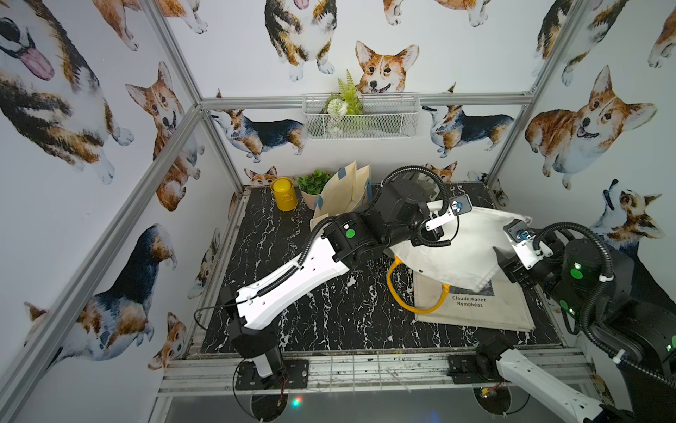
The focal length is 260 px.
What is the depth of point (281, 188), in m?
1.084
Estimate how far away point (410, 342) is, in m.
0.811
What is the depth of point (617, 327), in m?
0.351
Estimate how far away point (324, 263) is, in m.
0.407
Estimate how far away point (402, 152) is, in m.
1.150
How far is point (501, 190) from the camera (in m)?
1.213
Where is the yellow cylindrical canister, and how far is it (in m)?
(285, 196), 1.081 m
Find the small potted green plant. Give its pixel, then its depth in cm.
(311, 186), 104.5 cm
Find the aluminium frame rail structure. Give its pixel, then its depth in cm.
(409, 377), 75.4 cm
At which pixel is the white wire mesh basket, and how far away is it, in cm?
(382, 116), 86.3 cm
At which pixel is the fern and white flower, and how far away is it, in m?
(340, 104), 0.840 m
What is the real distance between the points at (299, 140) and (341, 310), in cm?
68.1
